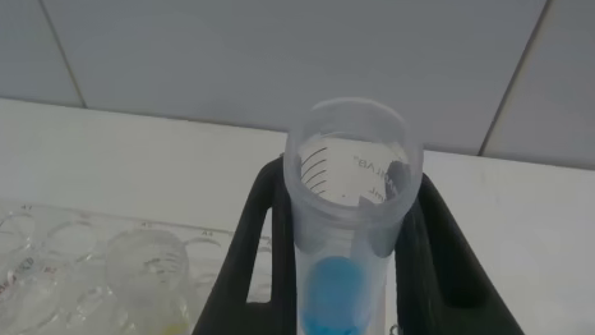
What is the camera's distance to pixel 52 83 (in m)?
0.413

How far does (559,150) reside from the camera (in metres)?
0.374

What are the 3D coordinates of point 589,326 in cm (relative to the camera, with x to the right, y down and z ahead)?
(19.7, 10.7, 26.7)

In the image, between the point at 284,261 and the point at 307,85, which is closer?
the point at 284,261

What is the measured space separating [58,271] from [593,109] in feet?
1.423

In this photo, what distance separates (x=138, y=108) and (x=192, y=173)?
0.342 ft

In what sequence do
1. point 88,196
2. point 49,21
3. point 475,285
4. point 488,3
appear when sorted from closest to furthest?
point 475,285 → point 488,3 → point 88,196 → point 49,21

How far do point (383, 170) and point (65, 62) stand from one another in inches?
14.85

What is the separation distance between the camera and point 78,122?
411 mm

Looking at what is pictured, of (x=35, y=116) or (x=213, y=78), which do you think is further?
(x=35, y=116)

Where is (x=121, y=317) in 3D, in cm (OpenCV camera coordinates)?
(-10.8, 9.2, 25.1)

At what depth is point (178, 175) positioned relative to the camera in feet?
1.191

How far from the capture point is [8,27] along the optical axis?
1.248 feet

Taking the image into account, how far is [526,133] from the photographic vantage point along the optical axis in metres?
0.369

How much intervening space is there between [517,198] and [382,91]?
0.149 meters

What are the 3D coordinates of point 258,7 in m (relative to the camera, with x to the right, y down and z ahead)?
(-0.030, -0.125, 0.333)

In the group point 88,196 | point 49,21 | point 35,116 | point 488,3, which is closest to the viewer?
point 488,3

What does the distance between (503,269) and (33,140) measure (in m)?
0.421

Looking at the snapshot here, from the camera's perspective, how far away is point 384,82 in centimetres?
35.8

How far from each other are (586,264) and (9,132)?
51.2 centimetres

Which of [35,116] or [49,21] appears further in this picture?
[35,116]

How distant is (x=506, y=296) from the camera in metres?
0.283

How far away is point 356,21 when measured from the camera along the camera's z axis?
32.8cm
